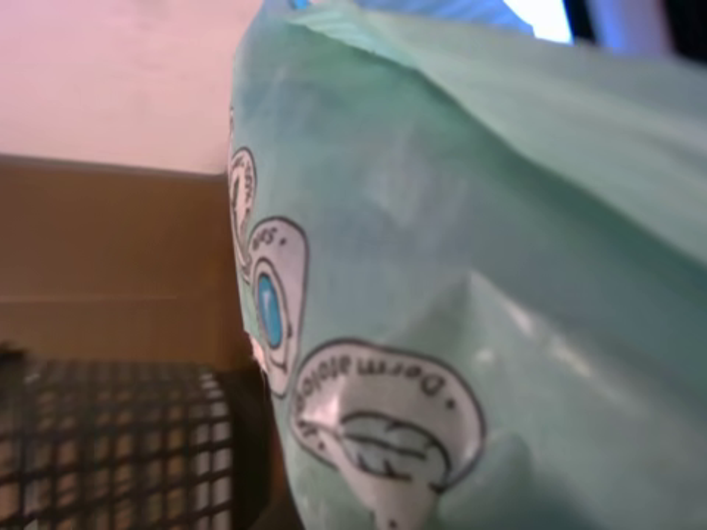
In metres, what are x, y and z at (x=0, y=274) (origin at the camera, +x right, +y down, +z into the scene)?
(-0.497, 0.013, 0.690)

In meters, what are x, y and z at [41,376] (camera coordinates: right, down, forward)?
(-0.301, 0.108, 0.471)

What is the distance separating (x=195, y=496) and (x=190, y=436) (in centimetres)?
6.0

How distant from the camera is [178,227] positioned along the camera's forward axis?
798 mm

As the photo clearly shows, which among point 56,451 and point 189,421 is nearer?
point 56,451

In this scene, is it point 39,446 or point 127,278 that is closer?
point 39,446

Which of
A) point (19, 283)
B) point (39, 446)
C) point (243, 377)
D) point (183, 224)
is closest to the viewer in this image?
point (39, 446)

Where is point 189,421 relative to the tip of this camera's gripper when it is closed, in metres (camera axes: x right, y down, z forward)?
(-0.171, 0.126, 0.401)

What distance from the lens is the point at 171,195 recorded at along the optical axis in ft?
2.611

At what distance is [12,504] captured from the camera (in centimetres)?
41.3

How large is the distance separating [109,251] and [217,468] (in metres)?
0.419

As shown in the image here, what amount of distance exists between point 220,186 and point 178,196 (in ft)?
0.230

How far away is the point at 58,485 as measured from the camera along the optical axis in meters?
0.428

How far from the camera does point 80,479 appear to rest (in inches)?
17.20

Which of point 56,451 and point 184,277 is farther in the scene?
point 184,277

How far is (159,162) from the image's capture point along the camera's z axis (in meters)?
0.749

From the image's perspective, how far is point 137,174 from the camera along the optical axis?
77.2 cm

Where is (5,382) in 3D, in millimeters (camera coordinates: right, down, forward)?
(-319, 108, 449)

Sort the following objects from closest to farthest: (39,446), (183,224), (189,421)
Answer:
1. (39,446)
2. (189,421)
3. (183,224)

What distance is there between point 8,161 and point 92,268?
18.6cm

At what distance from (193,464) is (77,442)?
0.107m

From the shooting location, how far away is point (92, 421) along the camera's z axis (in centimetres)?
45.9

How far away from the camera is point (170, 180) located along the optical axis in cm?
79.5

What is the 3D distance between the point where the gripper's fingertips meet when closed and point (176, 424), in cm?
45.2

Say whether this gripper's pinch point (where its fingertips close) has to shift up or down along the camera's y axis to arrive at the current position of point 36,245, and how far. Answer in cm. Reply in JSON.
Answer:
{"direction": "up", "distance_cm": 6.3}

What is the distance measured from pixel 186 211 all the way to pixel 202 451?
0.438m
